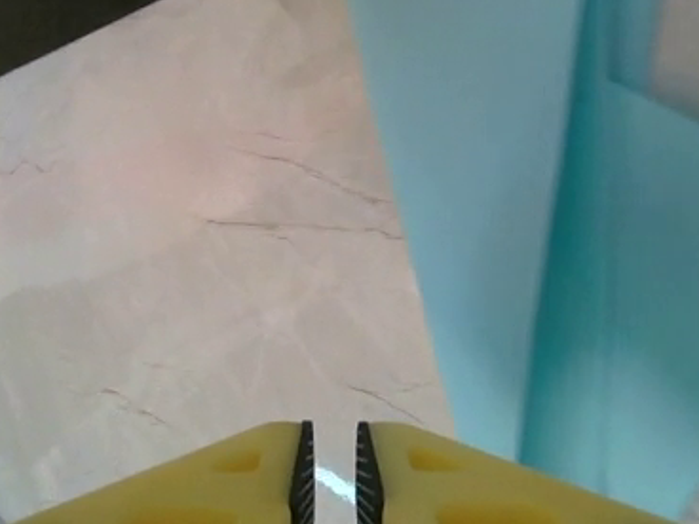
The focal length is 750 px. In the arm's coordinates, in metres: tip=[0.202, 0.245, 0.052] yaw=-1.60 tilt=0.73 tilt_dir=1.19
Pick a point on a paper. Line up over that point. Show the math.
Paper: at (561, 99)
Where the gripper would land: (502, 340)
Error right in the picture ≈ 0.009 m
Error up in the picture ≈ 0.041 m
Picture right, in the arm's axes = (cos(yaw), sin(yaw)) = (cos(-1.60), sin(-1.60)) = (-0.029, -1.000)
Picture up, in the arm's axes = (-sin(yaw), cos(yaw)) = (1.000, -0.029)
Move = error right * picture right + error up * picture up = 0.009 * (-0.029, -1.000) + 0.041 * (1.000, -0.029) = (0.041, -0.010) m
Target = tip + move = (0.202, 0.245) + (0.041, -0.010) = (0.243, 0.235) m
Distance to move = sqrt(0.041^2 + (-0.010)^2) = 0.042 m
Lined up before the move (within 0.02 m)? 0.042 >= 0.02, so no
